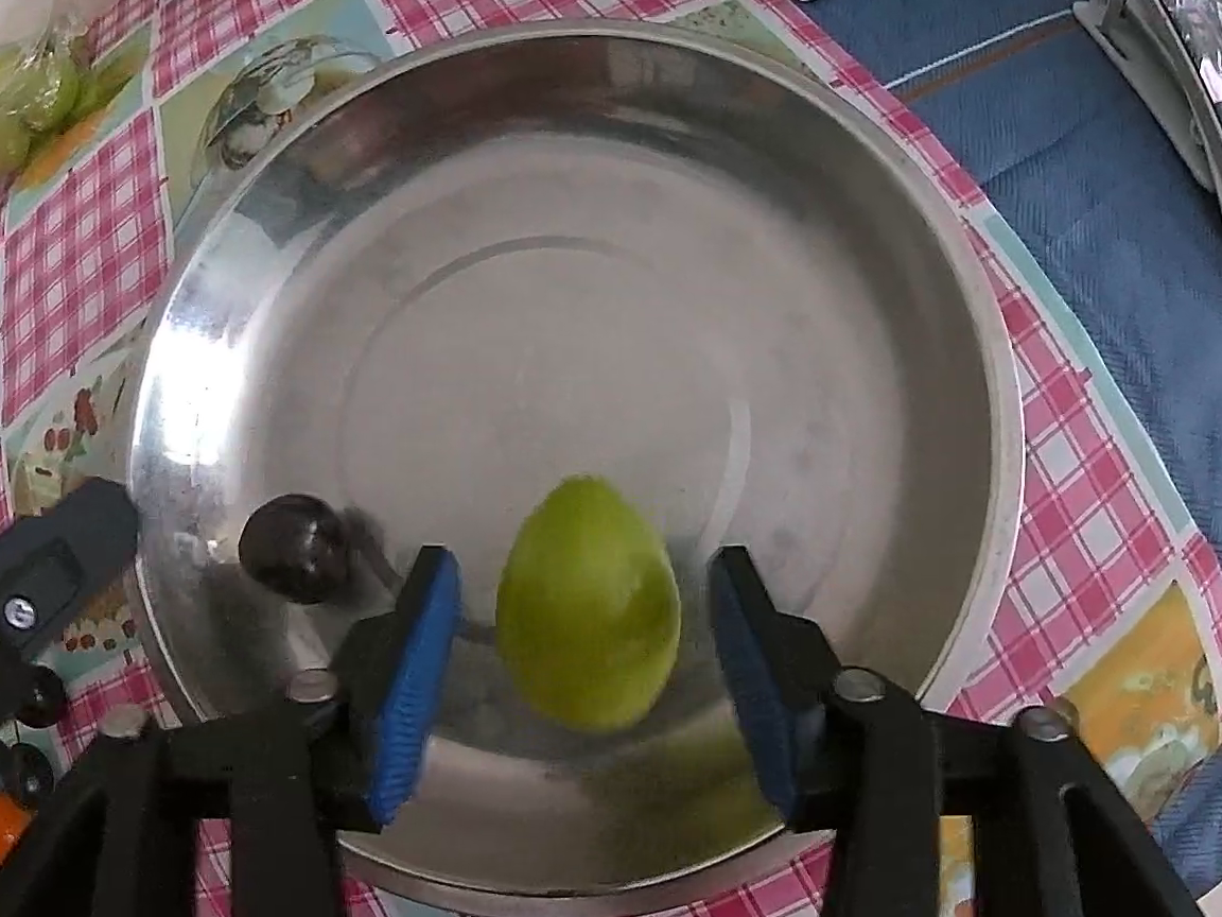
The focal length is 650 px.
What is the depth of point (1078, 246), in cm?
15.7
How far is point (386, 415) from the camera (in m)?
0.18
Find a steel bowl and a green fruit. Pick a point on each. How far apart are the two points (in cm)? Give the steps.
Steel bowl: pixel (530, 258), depth ≈ 18.5 cm
Green fruit: pixel (590, 607), depth ≈ 11.7 cm
Difference in the image plane ≈ 8.1 cm
Depth difference = 18.5 − 11.7 = 6.8 cm
Total distance = √(difference in the image plane² + depth difference²) = √(8.1² + 6.8²) = 10.6 cm
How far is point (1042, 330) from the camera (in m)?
0.15
